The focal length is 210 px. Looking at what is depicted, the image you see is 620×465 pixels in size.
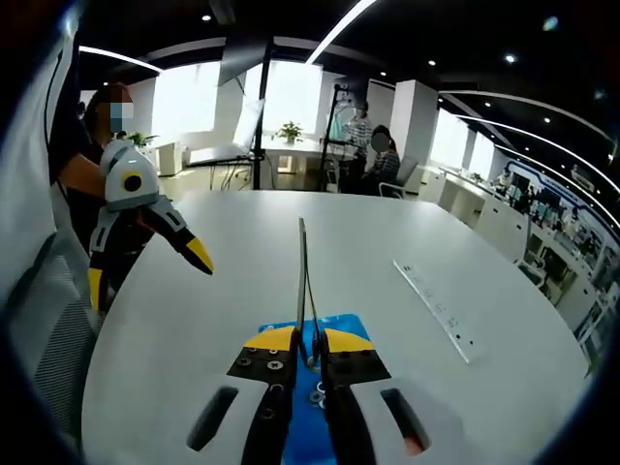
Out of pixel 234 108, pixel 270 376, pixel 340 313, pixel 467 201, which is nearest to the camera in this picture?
pixel 270 376

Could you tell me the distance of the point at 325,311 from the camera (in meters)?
0.295

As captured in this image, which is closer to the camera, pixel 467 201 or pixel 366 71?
pixel 467 201

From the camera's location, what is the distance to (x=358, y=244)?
0.479m

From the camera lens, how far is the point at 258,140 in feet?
2.834

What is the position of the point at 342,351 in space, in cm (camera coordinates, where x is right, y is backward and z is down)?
(1.4, -8.1, 5.1)

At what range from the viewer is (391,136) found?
3710 mm

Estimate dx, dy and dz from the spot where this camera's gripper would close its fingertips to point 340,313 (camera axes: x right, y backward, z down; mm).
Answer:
(41, -169, 54)

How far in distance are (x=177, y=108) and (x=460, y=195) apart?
18.227ft

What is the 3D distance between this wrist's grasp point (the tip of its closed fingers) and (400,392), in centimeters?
8.3

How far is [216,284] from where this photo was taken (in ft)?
1.013

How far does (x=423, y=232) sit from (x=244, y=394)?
667 mm

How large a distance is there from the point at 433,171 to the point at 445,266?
2901mm

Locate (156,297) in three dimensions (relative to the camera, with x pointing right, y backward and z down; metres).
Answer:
(-0.249, -0.250, 0.098)

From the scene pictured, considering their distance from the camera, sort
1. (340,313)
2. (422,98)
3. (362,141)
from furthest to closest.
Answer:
1. (422,98)
2. (362,141)
3. (340,313)

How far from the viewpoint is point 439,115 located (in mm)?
3514

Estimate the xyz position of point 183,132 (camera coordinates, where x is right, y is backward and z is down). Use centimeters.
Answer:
(-274.3, -335.3, -225.9)

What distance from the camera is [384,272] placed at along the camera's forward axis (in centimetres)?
39.3

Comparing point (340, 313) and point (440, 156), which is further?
point (440, 156)

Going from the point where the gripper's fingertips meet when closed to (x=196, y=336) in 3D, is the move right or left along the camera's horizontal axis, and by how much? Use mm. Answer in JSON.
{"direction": "left", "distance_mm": 156}

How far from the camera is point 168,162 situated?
3.119 metres

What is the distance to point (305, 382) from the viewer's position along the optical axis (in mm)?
191

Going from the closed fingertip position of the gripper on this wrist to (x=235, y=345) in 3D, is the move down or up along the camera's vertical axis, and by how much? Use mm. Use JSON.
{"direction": "down", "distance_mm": 76}

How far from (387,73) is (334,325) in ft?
15.270

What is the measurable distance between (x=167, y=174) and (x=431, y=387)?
4.567 metres

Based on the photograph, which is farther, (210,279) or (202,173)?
(202,173)

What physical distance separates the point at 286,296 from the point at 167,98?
5.002 m
